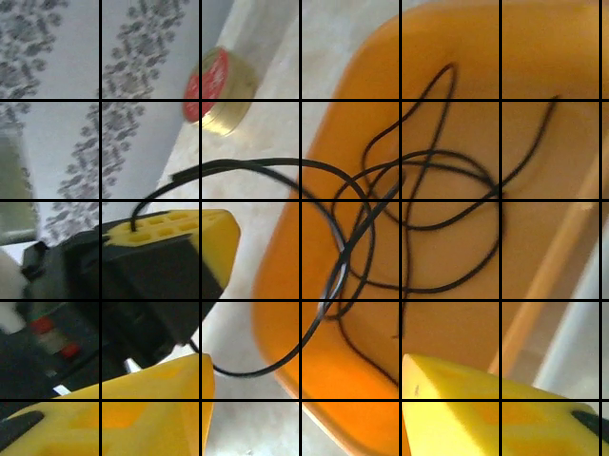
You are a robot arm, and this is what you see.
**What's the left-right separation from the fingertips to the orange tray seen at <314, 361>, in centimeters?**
Probably 0.7 cm right.

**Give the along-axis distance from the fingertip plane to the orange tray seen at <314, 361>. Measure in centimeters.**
Looks like 12.3 cm.

